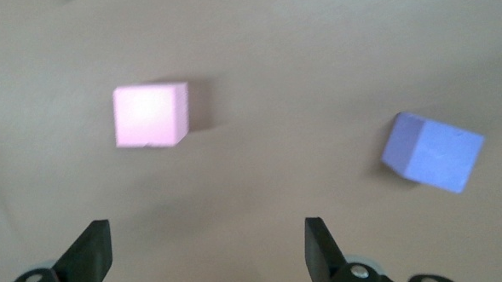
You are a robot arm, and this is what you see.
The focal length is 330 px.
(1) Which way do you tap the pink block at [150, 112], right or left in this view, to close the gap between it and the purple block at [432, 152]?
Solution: right
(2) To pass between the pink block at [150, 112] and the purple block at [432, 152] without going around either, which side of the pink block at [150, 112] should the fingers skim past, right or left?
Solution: right
